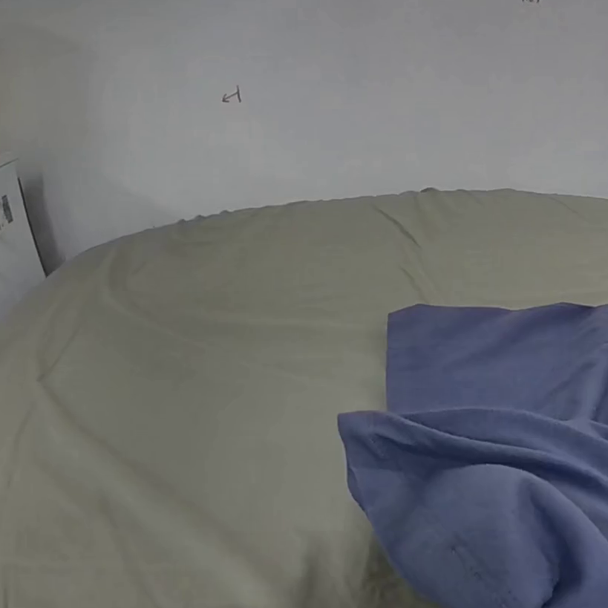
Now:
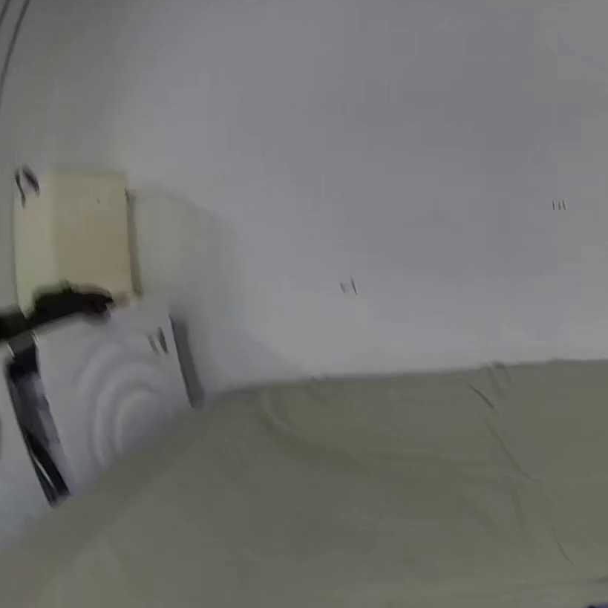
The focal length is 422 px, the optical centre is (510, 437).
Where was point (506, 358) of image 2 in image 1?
[439, 186]
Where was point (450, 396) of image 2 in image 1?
[355, 227]
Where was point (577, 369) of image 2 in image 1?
[536, 202]
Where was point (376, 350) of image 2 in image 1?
[267, 176]
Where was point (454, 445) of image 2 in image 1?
[345, 301]
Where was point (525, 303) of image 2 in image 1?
[471, 115]
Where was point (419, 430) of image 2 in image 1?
[295, 279]
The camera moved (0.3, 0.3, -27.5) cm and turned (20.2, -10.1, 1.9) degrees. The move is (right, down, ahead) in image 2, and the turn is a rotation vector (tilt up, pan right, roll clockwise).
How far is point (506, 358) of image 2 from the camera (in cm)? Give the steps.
Match in image 1: (439, 186)
Lens distortion: too large to triangulate
Estimated depth: about 128.7 cm
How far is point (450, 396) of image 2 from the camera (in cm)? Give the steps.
Match in image 1: (355, 227)
Lens distortion: too large to triangulate
Estimated depth: about 93.7 cm
